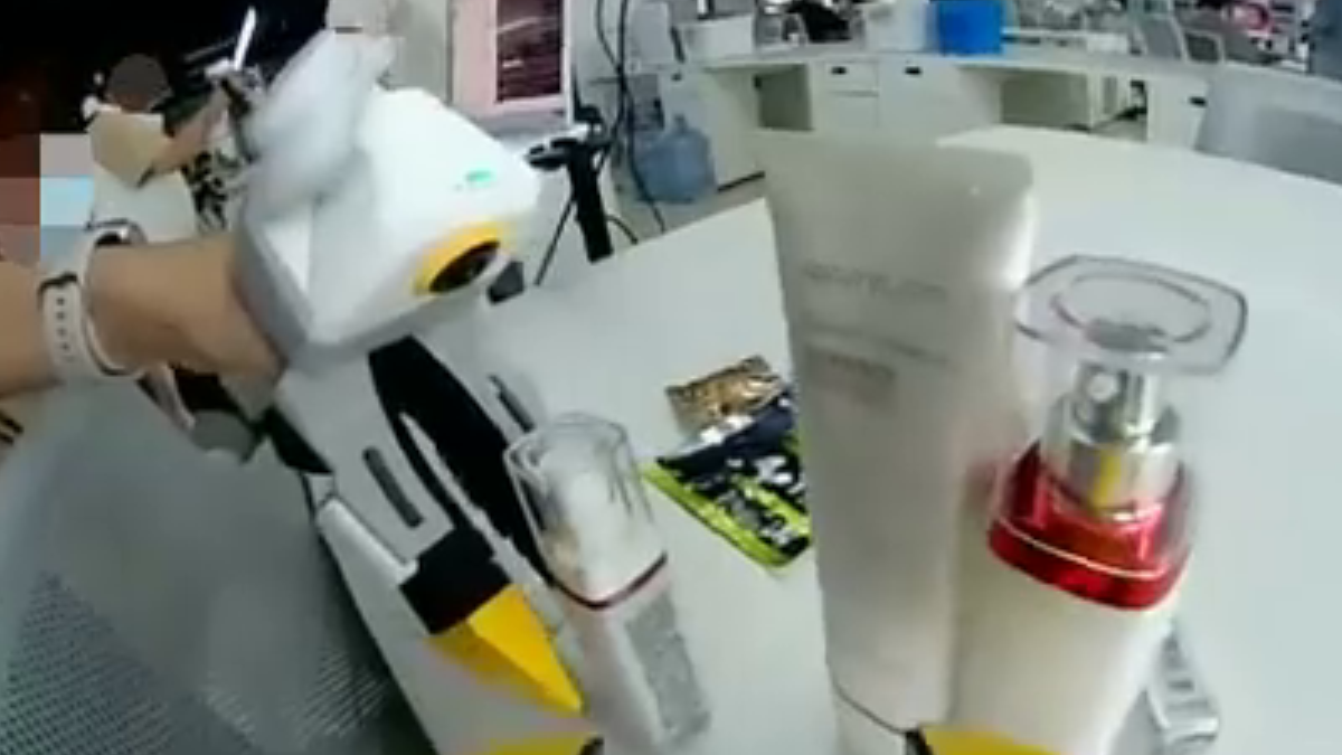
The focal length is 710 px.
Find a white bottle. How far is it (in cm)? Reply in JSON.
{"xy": [582, 491], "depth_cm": 16.7}
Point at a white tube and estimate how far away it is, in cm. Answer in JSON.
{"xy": [904, 239], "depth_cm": 12.1}
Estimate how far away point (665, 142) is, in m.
3.373
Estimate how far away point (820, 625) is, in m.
0.264
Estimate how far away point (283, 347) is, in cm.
15.8
